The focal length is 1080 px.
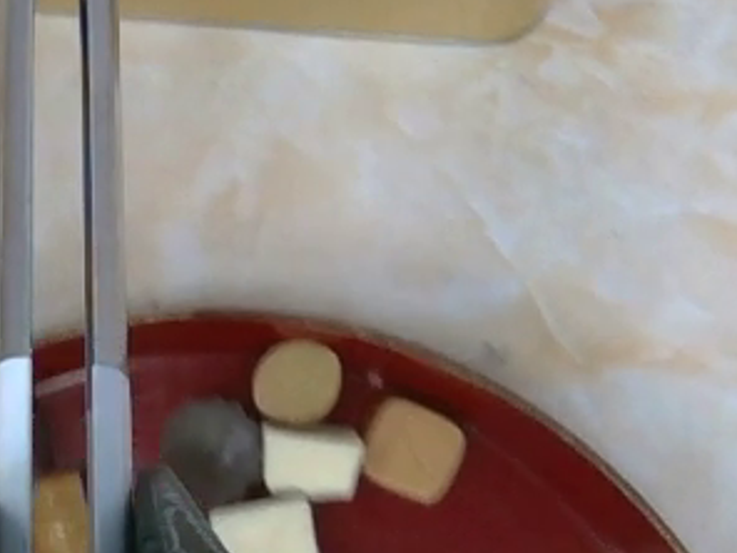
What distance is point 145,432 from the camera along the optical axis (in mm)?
311

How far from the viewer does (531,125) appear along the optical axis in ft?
1.14

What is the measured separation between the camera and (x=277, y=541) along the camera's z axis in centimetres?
29.6

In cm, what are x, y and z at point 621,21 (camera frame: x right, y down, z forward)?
(7.2, -7.6, 35.7)

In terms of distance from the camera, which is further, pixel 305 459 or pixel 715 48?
pixel 715 48

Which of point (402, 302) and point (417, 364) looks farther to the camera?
point (402, 302)

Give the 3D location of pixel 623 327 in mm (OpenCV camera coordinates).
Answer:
(71, 16, 341)

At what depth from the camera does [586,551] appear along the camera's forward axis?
1.062 ft

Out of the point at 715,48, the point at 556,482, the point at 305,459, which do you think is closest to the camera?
the point at 305,459

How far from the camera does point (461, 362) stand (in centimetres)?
33.3

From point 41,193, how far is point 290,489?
0.12 meters

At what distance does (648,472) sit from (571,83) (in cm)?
11.7

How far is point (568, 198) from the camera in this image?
1.134ft

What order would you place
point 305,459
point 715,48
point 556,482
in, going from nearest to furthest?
1. point 305,459
2. point 556,482
3. point 715,48

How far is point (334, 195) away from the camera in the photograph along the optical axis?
0.34 metres

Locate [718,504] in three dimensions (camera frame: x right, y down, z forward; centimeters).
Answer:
(9.6, 6.6, 33.5)

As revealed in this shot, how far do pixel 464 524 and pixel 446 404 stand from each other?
0.04 m

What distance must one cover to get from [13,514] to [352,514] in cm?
20.6

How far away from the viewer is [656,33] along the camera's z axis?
1.174 ft

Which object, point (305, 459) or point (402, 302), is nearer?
point (305, 459)

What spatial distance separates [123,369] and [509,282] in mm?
221

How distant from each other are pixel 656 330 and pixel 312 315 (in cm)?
9.9

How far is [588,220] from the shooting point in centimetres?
34.5
